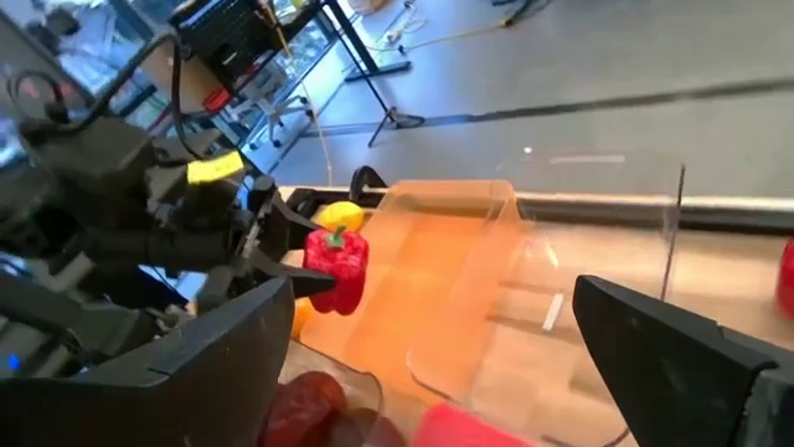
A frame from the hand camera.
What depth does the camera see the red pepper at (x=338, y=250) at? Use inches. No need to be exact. Around 15 inches.
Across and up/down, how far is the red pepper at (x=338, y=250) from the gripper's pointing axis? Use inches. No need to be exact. Left 3 inches / down 4 inches.
